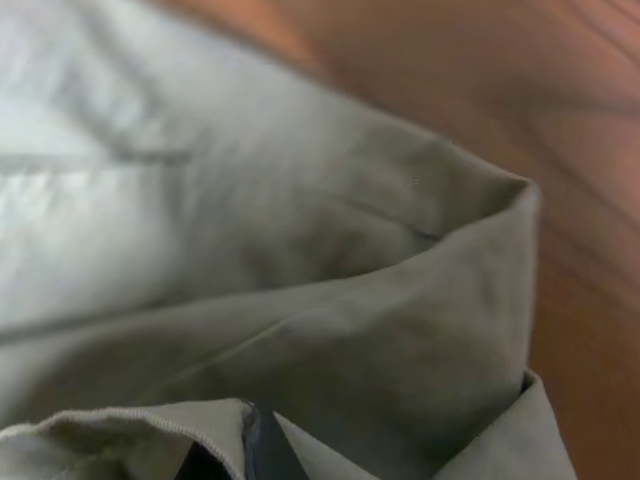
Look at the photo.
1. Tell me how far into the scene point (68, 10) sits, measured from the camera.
16.3 cm, roughly.
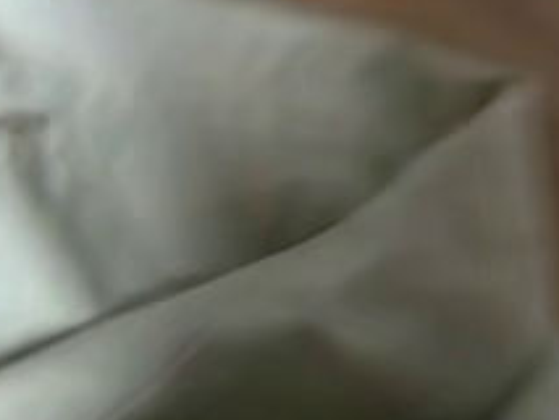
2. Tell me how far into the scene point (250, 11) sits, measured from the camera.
22.1 cm, roughly.
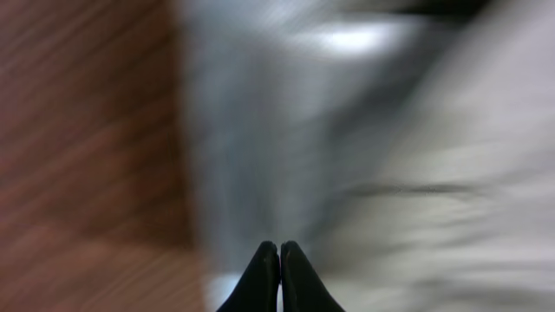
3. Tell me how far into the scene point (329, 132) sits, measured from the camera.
10.2 cm, roughly.
